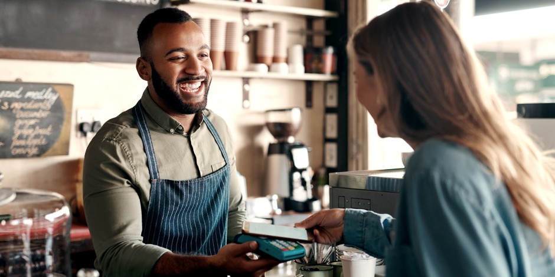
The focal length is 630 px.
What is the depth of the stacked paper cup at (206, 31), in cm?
383.0
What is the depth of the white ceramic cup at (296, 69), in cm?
433.2
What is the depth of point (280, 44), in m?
4.230
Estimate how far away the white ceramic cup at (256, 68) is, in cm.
414.1
